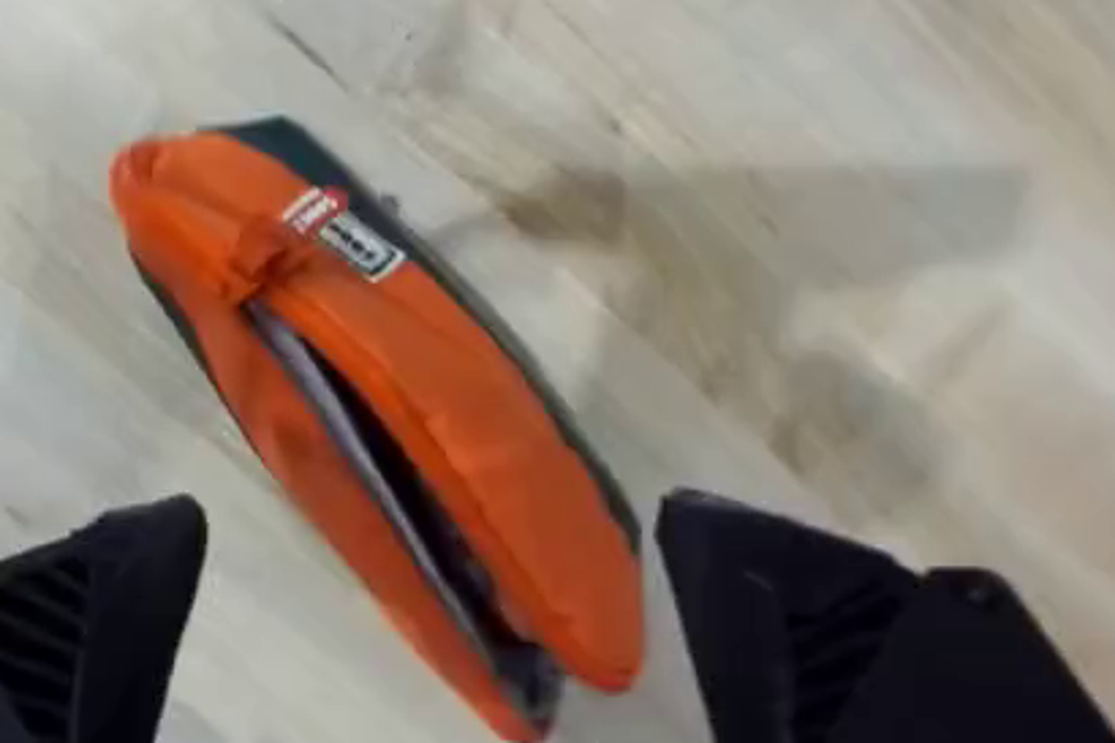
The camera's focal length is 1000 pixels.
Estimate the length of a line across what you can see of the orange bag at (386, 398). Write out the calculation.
Physical size ≈ 21.8 cm
Endpoints: (178, 137), (619, 690)
Apparent size = √((619 − 178)² + (690 − 137)²) = 707 px
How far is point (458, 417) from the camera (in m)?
0.28
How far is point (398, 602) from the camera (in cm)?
32.8
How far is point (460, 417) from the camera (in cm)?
28.3
